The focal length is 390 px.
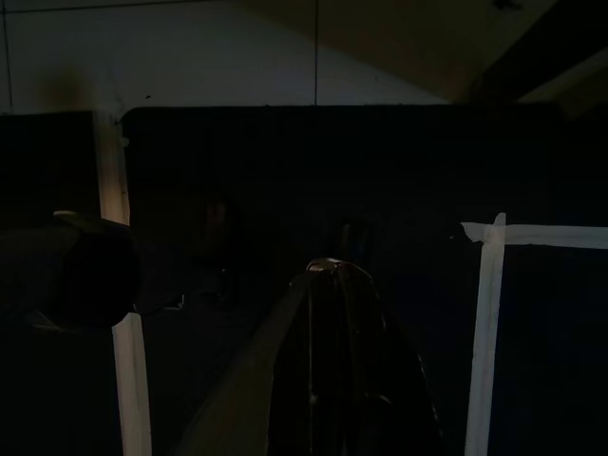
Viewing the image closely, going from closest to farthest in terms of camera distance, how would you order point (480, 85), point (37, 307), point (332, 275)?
point (332, 275), point (37, 307), point (480, 85)

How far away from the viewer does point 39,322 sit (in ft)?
1.015

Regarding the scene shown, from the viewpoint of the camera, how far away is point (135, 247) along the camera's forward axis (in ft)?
1.193

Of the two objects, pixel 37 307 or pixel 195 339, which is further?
pixel 195 339

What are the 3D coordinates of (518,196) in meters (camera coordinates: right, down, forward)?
(0.334, -0.038, 0.599)

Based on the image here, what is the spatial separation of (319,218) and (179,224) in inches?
9.92

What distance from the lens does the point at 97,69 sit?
2.249ft

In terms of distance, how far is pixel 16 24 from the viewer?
700mm

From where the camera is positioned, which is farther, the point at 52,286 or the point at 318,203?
the point at 318,203

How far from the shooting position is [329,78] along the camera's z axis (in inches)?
24.97

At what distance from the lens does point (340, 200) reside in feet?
2.091

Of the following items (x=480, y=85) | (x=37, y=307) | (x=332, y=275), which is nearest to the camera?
(x=332, y=275)

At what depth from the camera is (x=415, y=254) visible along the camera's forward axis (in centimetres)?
62.9

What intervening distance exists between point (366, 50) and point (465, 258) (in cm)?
37.5

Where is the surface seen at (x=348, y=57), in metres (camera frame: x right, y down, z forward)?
(0.071, -0.268, 0.629)

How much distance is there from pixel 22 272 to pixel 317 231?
0.431 m

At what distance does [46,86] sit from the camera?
70.2 cm

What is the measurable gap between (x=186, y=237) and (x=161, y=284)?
0.948ft

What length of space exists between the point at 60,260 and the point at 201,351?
0.450 metres

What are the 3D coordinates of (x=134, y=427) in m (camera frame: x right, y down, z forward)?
(-0.334, 0.404, 0.743)

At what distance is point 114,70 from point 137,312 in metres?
0.500

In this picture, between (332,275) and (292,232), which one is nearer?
(332,275)

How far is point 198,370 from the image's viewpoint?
0.709 metres
